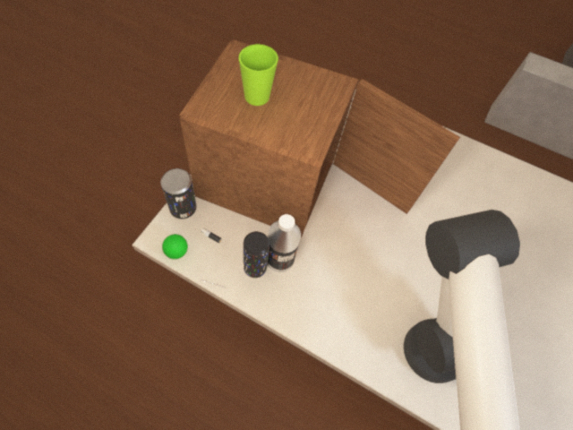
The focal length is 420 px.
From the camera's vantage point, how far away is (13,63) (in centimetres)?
238.2

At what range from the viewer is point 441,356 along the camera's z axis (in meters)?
0.761

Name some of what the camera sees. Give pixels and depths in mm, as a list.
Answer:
- ball (175, 246): 905 mm
- can (255, 253): 828 mm
- cup (258, 80): 746 mm

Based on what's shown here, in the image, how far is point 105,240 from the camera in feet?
6.245

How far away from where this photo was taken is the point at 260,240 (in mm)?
841

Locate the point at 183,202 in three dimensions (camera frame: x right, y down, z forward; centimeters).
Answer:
(-23.0, -2.7, 93.2)

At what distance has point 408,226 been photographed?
104.2 cm

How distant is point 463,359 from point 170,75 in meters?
2.273

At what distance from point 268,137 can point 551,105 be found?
1.984 m

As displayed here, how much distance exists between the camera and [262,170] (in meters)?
0.827

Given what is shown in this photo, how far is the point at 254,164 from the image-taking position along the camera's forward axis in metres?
0.819

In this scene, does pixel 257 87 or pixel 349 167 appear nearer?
pixel 257 87

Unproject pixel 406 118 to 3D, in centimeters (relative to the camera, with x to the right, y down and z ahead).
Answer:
(23.3, -18.9, 85.0)

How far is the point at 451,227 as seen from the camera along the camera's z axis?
666 millimetres

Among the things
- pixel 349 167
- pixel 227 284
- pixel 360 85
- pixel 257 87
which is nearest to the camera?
pixel 257 87

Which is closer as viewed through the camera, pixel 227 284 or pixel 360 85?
pixel 360 85

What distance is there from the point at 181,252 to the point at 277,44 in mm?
2063

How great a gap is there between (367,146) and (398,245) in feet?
0.795
